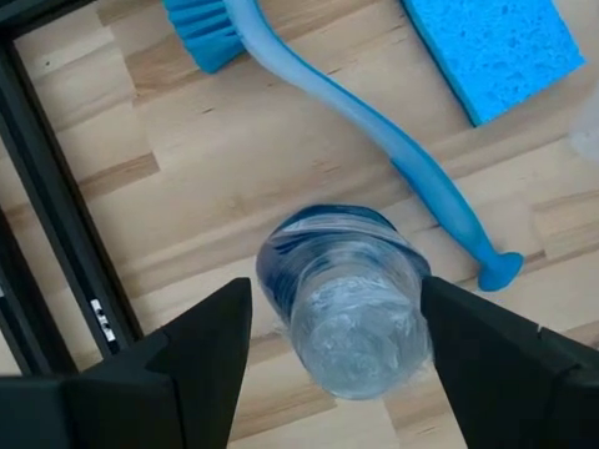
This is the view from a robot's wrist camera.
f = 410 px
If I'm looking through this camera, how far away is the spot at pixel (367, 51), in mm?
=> Around 236 mm.
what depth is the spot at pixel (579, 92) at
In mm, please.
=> Roughly 231 mm from the viewpoint.
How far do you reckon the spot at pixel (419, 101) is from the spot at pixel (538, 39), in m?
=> Just about 0.068 m.
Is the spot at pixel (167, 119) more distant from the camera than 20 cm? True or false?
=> true
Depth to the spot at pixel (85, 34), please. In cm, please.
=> The depth is 24.6 cm.
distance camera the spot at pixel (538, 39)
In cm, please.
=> Depth: 21.6 cm.
